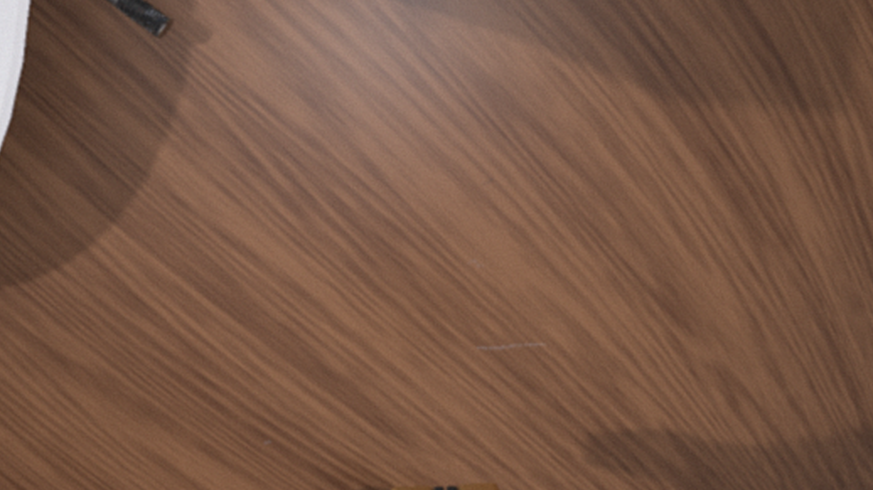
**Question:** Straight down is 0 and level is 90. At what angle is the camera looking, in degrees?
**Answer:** 21°

